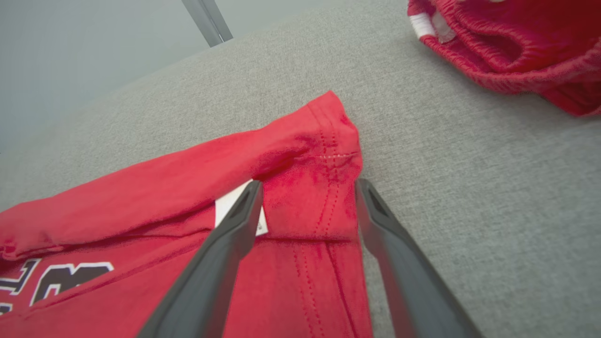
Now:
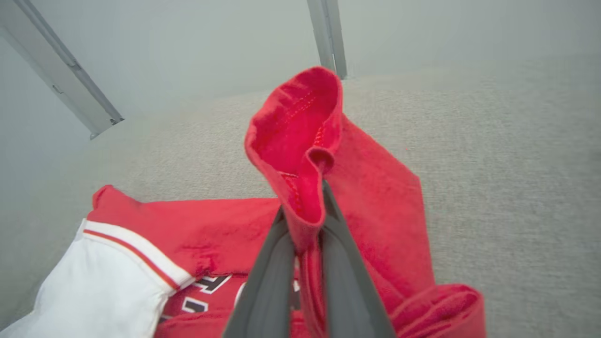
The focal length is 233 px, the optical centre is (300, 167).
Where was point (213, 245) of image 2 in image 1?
[61, 226]
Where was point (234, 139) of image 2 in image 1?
[98, 129]
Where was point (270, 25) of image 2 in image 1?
[139, 11]
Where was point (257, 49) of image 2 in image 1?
[135, 41]
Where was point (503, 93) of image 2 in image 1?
[333, 17]
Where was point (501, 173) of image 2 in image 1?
[317, 79]
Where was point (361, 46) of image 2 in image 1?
[241, 16]
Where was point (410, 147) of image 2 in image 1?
[250, 82]
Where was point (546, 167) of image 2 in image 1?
[352, 63]
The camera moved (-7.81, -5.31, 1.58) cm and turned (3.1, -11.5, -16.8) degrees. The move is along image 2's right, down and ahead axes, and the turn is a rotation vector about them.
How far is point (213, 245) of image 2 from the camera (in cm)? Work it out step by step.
In image 1: (61, 226)
Lens distortion: too large to triangulate
Depth by eye: about 17.4 cm
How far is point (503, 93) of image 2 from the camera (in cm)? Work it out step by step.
In image 1: (333, 17)
Lens distortion: too large to triangulate
Depth by eye: about 23.5 cm
